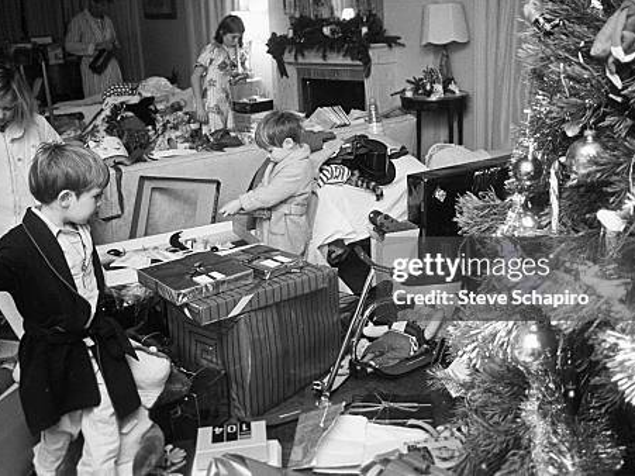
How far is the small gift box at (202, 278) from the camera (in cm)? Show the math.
Endpoints: (150, 290), (244, 263)
Real size ≈ 30.8 cm
Size in the image = sqrt((244 - 150)^2 + (290 - 263)^2) = 98 px
Focal length ≈ 660 px
Distance = focal length * real size / size in the image = 660 * 30.8 / 98 = 207.4 cm
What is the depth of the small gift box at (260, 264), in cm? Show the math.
Endpoints: (233, 249), (300, 270)
Real size ≈ 23.7 cm
Size in the image = sqrt((300 - 233)^2 + (270 - 249)^2) = 70 px
Distance = focal length * real size / size in the image = 660 * 23.7 / 70 = 223.5 cm
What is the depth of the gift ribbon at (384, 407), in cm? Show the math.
Endpoints: (345, 406), (433, 406)
Real size ≈ 27.7 cm
Size in the image = 433 - 345 = 88 px
Distance = focal length * real size / size in the image = 660 * 27.7 / 88 = 207.8 cm
